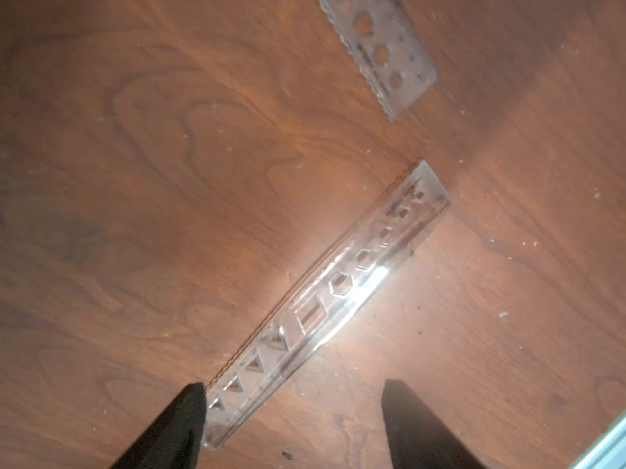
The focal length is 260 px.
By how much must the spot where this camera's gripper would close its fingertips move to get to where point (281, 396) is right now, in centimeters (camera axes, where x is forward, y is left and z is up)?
(7.5, 1.5, -4.7)

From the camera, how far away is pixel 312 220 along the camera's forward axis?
0.15 meters

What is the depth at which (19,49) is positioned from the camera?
10.7 centimetres

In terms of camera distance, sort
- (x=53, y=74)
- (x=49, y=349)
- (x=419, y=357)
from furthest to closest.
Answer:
(x=419, y=357)
(x=49, y=349)
(x=53, y=74)

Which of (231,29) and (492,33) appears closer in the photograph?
(231,29)

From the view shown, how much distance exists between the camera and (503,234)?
17.2 cm

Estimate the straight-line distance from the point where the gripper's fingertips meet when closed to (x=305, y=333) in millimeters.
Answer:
68

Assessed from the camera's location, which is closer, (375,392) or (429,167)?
(429,167)

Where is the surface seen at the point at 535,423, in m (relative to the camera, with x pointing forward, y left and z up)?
(0.218, -0.176, -0.141)

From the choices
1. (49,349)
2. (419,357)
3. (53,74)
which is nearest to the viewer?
(53,74)

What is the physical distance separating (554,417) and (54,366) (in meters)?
0.35

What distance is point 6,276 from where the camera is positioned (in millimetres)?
124

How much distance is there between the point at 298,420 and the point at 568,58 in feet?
0.84

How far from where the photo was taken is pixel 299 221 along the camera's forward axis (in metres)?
0.14

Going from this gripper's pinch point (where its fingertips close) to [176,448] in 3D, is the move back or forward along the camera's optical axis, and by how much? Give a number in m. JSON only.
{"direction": "back", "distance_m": 0.030}

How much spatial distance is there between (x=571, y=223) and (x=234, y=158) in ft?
0.69

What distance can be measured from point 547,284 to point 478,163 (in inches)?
3.89

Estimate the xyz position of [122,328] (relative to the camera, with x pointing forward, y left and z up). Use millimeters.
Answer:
(141, 108, -50)

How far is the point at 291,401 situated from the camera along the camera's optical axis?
171 millimetres

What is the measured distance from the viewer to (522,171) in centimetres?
16.4

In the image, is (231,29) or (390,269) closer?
(231,29)

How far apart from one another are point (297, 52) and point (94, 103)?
97 mm

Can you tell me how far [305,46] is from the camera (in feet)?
0.42

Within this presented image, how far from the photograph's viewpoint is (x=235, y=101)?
12.7cm

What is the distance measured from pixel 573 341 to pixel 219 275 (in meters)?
0.26

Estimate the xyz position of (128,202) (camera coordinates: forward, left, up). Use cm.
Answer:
(12.8, 9.4, 1.5)

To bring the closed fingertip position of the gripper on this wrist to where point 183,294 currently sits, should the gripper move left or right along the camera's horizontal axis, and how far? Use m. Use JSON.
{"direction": "left", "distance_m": 0.067}
